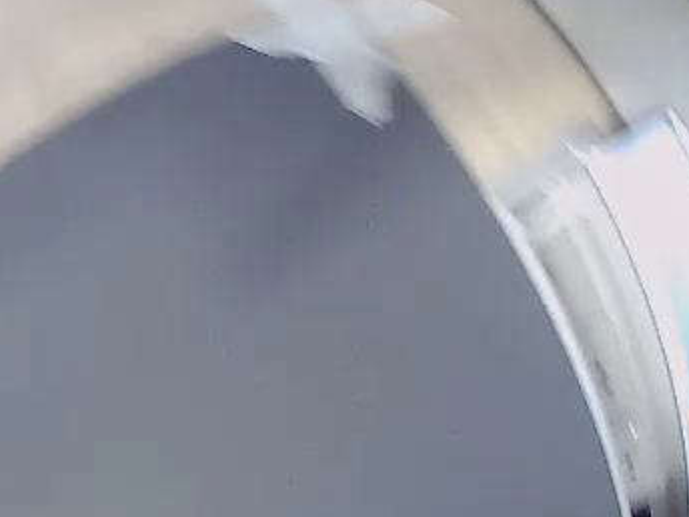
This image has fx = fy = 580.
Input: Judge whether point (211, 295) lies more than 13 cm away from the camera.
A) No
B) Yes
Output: B
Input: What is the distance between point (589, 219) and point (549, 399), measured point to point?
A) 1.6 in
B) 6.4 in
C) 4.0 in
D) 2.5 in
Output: C
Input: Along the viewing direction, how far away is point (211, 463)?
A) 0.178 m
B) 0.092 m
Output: A
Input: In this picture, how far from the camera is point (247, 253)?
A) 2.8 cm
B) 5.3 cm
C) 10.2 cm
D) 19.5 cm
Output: D
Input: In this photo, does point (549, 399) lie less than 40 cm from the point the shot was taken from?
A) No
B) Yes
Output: B
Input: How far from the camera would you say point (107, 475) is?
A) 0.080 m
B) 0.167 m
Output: B
